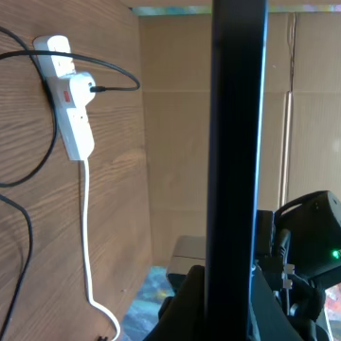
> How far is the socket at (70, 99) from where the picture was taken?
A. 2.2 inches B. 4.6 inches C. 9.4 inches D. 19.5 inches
D
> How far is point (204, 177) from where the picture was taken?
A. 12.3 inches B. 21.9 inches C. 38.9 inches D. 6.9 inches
C
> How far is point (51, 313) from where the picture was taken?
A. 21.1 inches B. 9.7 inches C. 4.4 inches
A
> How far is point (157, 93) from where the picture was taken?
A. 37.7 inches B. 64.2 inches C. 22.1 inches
A
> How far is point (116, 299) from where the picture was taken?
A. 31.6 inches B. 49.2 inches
A
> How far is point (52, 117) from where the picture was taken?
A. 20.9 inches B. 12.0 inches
A
